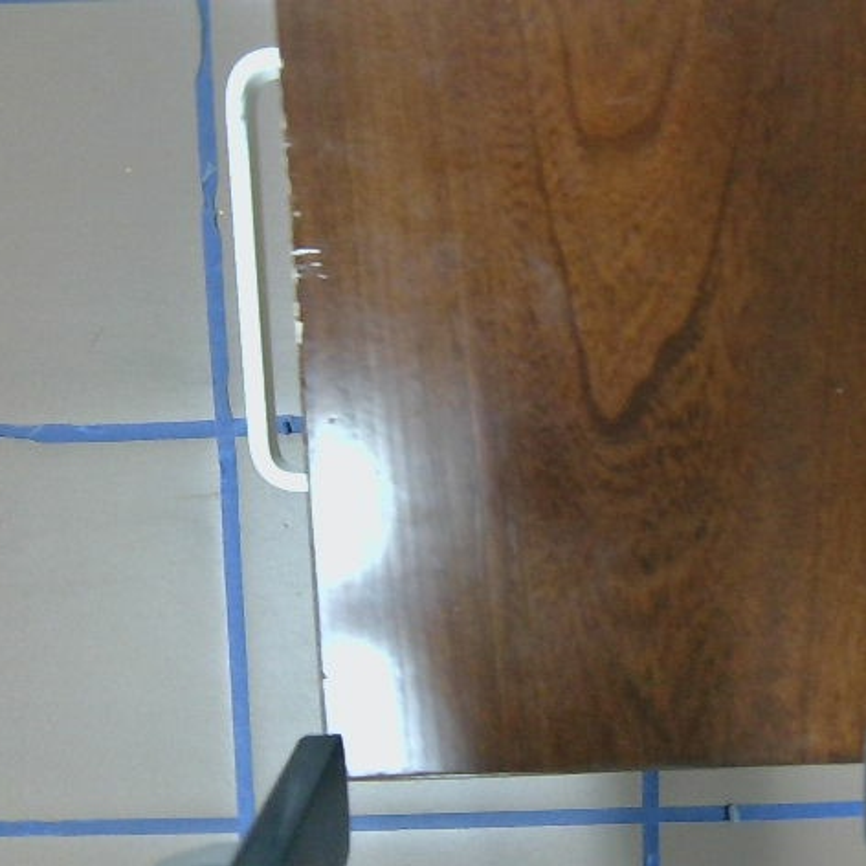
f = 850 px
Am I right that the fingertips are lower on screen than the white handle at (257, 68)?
Yes.
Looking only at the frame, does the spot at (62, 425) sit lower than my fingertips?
No.
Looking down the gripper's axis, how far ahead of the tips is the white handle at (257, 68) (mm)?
Still 175 millimetres.
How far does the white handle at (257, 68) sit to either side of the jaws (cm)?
Around 11.6 centimetres to the left.
